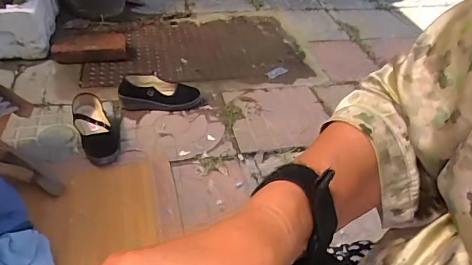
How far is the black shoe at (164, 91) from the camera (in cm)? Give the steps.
Opposite edges: (117, 91), (200, 93)
Physical size across the view ≈ 24.3 cm
Size in the image = √((200 − 117)² + (93 − 91)²) = 83 px
Focal length ≈ 420 px
Depth = focal length × physical size ÷ size in the image = 420 × 24.3 ÷ 83 = 123.0 cm
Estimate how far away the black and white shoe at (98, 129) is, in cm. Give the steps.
Opposite edges: (82, 92), (110, 163)
Physical size across the view ≈ 19.7 cm
Size in the image = √((110 − 82)² + (163 − 92)²) = 76 px
Depth = focal length × physical size ÷ size in the image = 420 × 19.7 ÷ 76 = 108.9 cm
